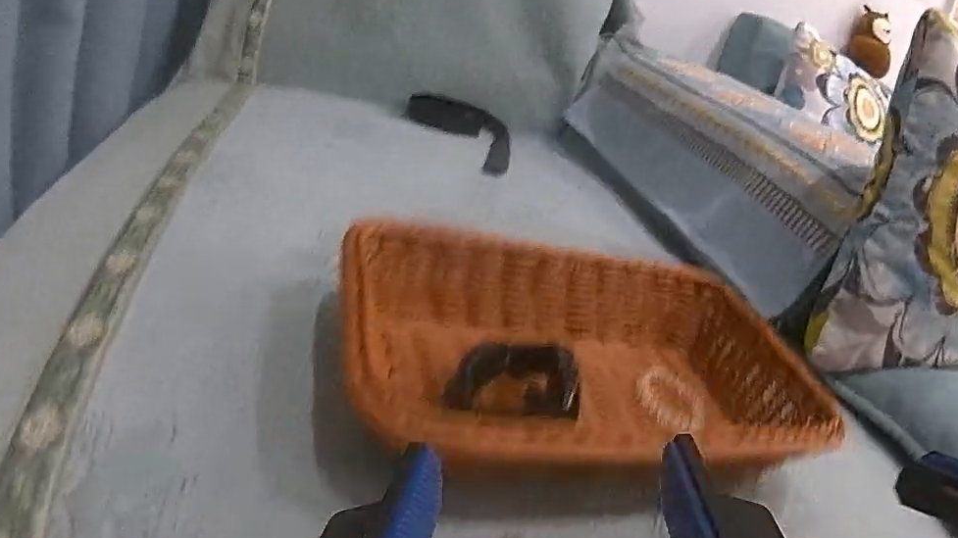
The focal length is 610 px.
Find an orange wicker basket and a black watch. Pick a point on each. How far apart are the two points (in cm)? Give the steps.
Orange wicker basket: at (397, 345), depth ≈ 35.8 cm
Black watch: at (515, 379), depth ≈ 32.1 cm
Difference across the image ≈ 7.5 cm
Depth difference = 35.8 - 32.1 = 3.7 cm
Total distance = √(difference across the image² + depth difference²) = √(7.5² + 3.7²) = 8.4 cm
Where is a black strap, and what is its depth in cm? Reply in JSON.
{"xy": [461, 120], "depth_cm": 102.2}
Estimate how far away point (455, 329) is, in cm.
39.3
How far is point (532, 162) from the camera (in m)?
0.937
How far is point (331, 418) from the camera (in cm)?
29.8
